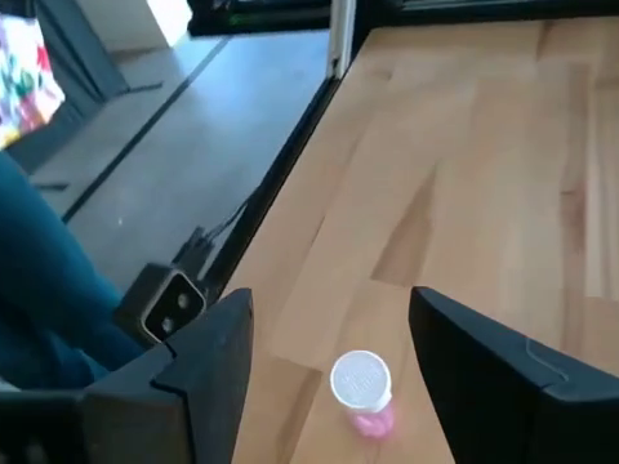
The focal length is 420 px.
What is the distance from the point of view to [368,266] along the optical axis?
0.948 feet

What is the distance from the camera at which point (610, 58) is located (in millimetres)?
373

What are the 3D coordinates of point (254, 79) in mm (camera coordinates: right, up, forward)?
(-274, 760, 2071)

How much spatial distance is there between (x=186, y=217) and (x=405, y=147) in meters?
1.303

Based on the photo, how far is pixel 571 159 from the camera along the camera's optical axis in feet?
1.017

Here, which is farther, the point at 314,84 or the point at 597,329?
the point at 314,84

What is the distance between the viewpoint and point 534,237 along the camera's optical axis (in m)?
0.275

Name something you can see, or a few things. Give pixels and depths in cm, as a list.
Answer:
- pink bottle (364, 389): 17.6 cm

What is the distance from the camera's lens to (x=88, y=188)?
1.802 m

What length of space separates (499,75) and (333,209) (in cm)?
21.4

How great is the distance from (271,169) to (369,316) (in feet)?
0.572

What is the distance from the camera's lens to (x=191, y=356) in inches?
2.67

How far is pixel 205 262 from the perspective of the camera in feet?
1.036

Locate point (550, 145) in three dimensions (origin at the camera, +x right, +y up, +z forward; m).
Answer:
(0.185, 0.067, 0.324)

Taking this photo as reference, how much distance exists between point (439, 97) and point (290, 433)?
0.317m

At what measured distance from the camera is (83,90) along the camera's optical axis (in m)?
2.147

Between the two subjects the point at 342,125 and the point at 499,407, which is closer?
the point at 499,407

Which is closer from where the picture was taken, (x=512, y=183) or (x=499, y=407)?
(x=499, y=407)
